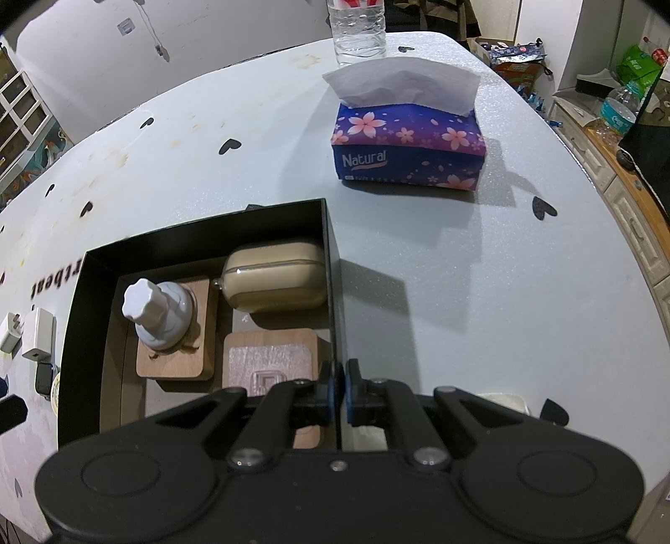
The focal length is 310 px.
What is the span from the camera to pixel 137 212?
278 millimetres

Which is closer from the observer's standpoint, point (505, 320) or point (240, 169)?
point (505, 320)

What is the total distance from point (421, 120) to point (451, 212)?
0.075 metres

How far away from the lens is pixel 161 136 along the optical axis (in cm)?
33.4

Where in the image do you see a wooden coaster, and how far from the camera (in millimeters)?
(176, 359), 183 millimeters

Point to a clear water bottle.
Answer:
(358,31)

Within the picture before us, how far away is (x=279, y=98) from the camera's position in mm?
322

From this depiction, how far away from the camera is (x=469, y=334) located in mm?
189

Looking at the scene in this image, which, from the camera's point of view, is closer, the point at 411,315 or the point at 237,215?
the point at 237,215

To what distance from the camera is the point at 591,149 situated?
0.930 metres

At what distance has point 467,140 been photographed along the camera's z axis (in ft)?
0.622

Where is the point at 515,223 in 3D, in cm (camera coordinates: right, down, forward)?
(13.9, -5.4, 21.7)

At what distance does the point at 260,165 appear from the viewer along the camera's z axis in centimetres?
27.4

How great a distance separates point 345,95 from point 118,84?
1.094 metres

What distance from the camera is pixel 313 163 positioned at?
265mm

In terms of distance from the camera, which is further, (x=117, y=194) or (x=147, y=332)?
(x=117, y=194)

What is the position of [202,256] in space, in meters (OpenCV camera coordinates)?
(-0.098, -0.024, 0.205)

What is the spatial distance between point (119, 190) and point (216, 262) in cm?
23.4

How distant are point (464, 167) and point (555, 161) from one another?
0.138 meters
